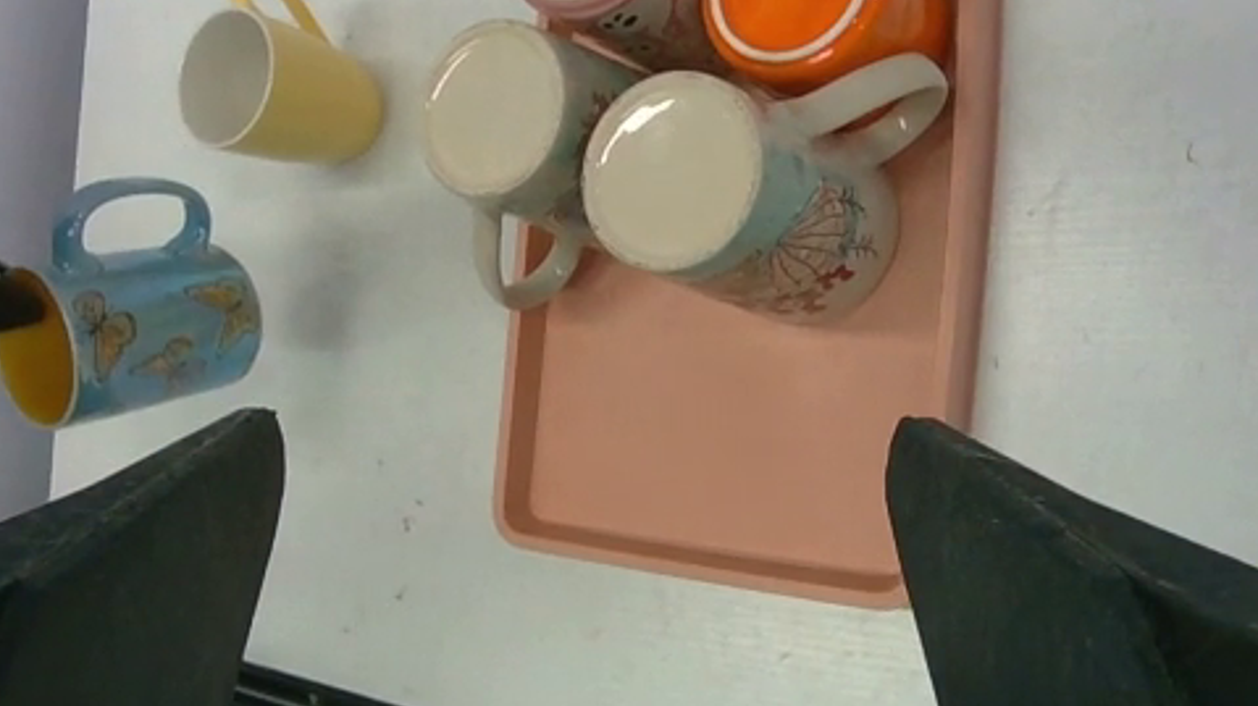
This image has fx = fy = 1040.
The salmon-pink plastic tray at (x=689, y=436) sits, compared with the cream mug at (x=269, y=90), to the right in the photo.
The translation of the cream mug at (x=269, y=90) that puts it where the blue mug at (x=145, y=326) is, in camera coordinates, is 5.3 centimeters to the left, 12.9 centimeters down and 3.5 centimeters back.
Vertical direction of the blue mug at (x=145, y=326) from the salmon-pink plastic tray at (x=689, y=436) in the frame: up
